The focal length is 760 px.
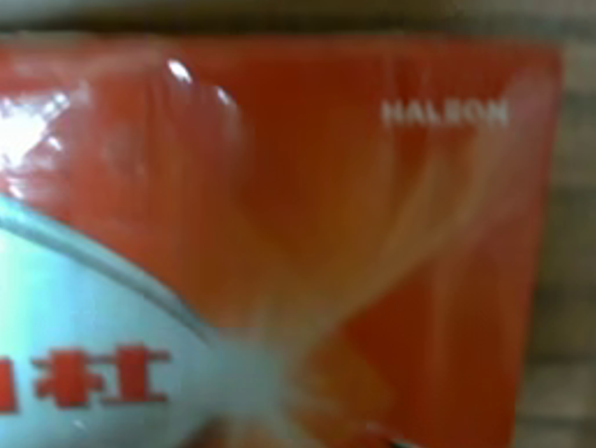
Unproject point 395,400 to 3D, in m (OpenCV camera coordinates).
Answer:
(0.008, 0.015, 0.064)

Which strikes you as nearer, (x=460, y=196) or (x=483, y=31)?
(x=460, y=196)

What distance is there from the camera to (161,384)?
2.39 inches

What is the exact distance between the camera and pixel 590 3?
0.284 feet

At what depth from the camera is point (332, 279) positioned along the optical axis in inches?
2.39

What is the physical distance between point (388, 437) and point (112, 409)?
23mm

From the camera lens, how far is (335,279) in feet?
0.199

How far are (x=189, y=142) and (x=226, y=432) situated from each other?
0.96 inches

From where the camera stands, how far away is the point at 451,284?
0.204ft

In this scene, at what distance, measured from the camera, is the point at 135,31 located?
8.3 cm

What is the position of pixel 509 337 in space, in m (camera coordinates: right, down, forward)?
(0.017, 0.009, 0.064)

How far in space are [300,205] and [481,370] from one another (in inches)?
0.83

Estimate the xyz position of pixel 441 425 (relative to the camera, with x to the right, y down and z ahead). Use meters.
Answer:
(0.012, 0.017, 0.065)

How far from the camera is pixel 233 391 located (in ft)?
0.202

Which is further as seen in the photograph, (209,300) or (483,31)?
(483,31)

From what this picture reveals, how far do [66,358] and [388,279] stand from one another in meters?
0.027

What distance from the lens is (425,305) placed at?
62mm

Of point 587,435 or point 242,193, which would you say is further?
point 587,435

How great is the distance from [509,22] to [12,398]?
0.213ft

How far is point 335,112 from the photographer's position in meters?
0.058

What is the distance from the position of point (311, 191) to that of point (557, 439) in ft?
0.212
